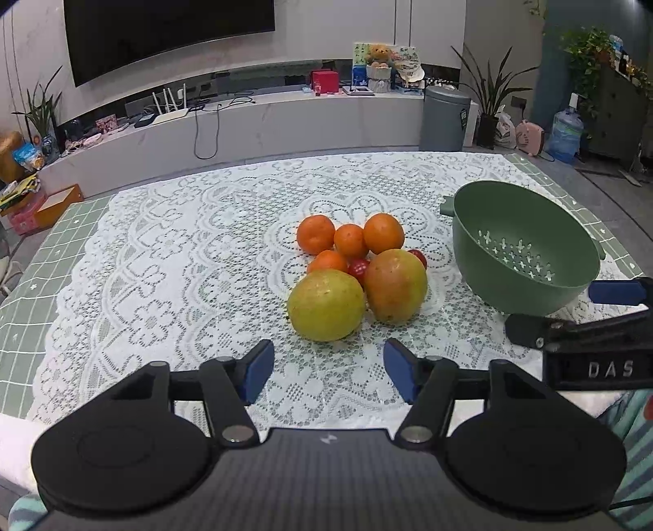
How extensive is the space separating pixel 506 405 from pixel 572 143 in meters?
2.60

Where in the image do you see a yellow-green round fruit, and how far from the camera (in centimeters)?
(326, 305), 24.7 centimeters

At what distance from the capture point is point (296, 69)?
1.48m

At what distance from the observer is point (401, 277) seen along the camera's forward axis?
0.27 m

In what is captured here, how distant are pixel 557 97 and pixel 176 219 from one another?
2832 millimetres

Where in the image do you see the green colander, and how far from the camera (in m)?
(526,228), 0.356 m

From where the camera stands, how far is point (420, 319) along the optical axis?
0.30 m

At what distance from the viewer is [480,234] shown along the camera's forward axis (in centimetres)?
38.0

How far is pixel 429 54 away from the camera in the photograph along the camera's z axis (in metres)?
1.46

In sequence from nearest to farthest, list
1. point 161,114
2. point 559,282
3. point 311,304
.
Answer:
point 311,304
point 559,282
point 161,114

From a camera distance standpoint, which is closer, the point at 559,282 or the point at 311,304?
the point at 311,304

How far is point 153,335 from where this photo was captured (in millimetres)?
283

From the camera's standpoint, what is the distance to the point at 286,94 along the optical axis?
1455 mm

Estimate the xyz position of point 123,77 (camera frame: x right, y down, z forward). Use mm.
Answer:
(-1175, -1121, 1178)

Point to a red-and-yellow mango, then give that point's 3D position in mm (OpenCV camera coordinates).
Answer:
[395, 284], at (60, 11, 267)

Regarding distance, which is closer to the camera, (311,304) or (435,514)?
(435,514)

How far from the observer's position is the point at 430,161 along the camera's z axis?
569 mm

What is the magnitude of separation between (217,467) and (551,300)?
0.29 meters

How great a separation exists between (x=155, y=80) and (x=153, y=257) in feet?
5.15

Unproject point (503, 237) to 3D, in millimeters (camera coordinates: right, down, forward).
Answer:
(247, -49, 377)
